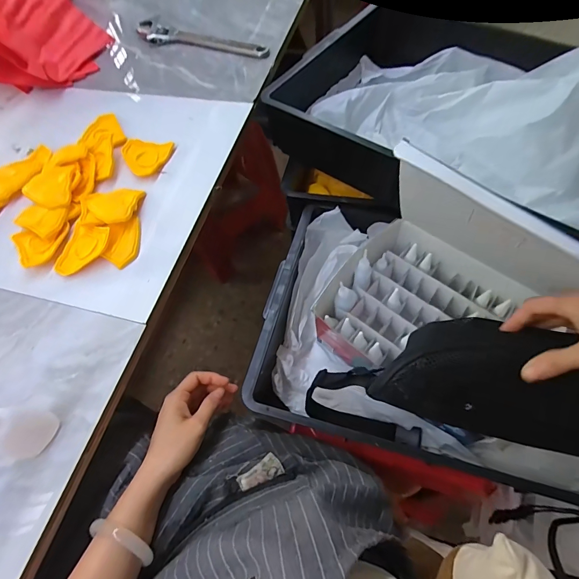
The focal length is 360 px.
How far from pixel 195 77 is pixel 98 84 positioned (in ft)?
0.645

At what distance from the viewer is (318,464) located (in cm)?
42.6

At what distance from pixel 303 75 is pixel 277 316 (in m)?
0.390

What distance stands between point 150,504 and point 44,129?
629 mm

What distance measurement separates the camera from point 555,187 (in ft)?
1.659

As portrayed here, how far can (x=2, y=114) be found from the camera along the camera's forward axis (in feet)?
2.174

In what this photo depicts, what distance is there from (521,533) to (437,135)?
687mm

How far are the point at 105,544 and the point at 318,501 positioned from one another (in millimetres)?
203

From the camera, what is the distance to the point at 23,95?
66.6 centimetres

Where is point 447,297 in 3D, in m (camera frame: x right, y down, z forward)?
(0.233, 0.011, 0.526)

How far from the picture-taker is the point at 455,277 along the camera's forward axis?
0.554 meters

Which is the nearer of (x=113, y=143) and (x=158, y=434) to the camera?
(x=158, y=434)

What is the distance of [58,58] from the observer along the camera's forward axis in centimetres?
66.3

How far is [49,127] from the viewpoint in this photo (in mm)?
620

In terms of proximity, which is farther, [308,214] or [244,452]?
[308,214]

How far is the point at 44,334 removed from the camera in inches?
16.60

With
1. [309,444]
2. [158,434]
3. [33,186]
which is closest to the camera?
[158,434]

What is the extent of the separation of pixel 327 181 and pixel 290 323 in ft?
1.019

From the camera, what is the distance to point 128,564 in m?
0.332

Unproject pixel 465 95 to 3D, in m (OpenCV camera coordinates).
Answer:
(0.293, -0.323, 0.593)

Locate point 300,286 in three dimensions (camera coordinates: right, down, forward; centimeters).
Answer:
(1.7, -0.5, 55.5)

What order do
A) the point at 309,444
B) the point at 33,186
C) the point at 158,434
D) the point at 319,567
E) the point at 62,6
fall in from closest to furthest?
the point at 319,567 < the point at 158,434 < the point at 309,444 < the point at 33,186 < the point at 62,6

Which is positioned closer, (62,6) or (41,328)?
(41,328)
